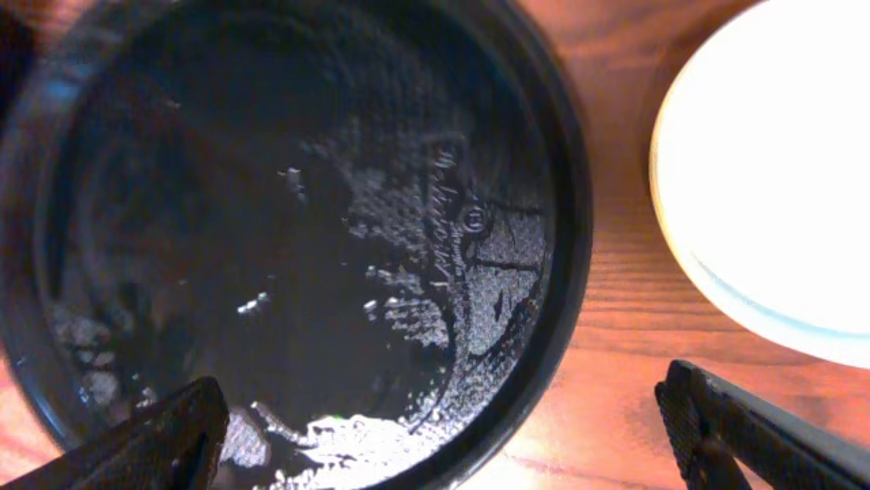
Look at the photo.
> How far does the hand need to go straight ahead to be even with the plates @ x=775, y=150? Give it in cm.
16.4 cm
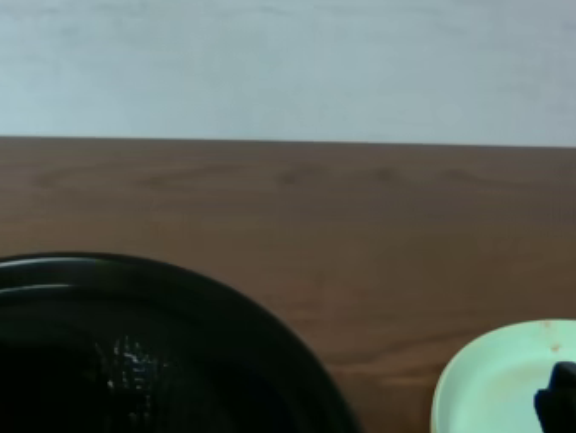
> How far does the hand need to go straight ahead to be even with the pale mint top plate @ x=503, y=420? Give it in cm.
15.0 cm
